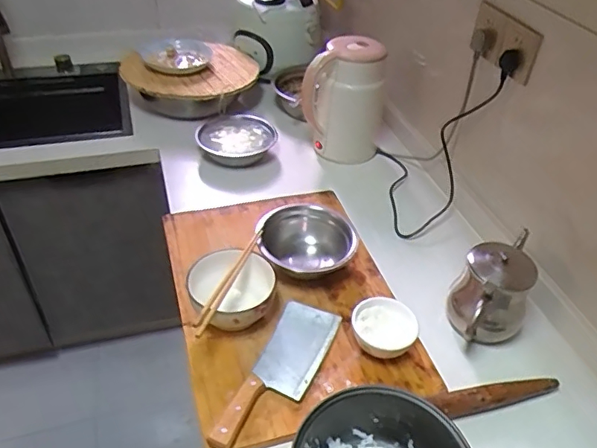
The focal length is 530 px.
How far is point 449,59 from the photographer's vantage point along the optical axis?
142.5 centimetres

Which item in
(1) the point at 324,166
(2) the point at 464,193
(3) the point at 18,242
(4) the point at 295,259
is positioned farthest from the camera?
(3) the point at 18,242

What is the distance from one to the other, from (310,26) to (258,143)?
0.368m

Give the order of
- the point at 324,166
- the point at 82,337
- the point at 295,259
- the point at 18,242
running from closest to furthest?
the point at 295,259 < the point at 324,166 < the point at 18,242 < the point at 82,337

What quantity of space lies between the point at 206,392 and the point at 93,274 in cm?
84.8

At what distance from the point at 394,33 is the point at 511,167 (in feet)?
2.000

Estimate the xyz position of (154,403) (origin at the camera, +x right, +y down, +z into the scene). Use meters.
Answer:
(-0.439, 0.548, 1.603)

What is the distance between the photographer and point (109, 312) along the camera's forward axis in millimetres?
1552

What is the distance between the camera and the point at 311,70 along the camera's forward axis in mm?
1070

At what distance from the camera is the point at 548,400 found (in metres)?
0.796

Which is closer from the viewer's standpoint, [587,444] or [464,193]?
[587,444]

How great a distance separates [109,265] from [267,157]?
0.576 m

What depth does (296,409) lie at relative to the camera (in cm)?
72.7

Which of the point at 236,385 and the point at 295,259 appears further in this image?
the point at 295,259

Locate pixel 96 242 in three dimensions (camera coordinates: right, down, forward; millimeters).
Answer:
(-532, 48, 1384)

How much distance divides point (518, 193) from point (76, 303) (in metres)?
1.214

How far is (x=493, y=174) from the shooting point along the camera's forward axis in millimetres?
1080

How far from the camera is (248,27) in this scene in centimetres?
139.9

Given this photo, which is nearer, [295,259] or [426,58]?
[295,259]

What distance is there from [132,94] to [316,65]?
0.496 metres

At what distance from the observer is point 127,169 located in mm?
1250

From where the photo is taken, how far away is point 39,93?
5.072 ft

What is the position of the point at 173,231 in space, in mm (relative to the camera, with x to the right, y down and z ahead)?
(-240, 14, 1011)
